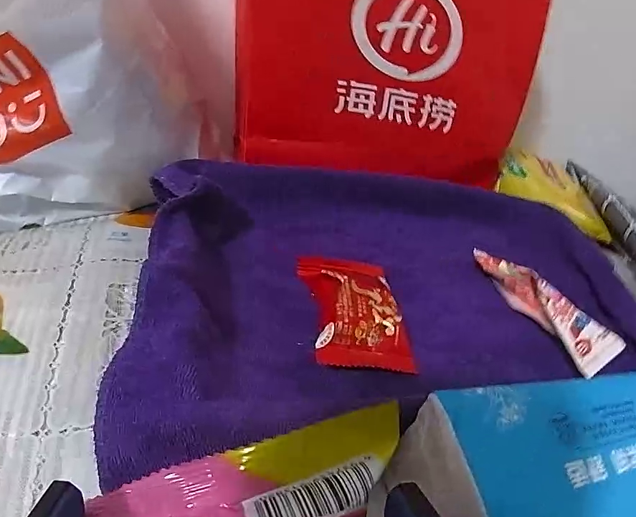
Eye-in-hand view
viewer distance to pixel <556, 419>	5 in
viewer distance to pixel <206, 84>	15 in
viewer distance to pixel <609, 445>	5 in
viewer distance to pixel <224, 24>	14 in
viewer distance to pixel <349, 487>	4 in
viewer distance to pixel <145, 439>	5 in
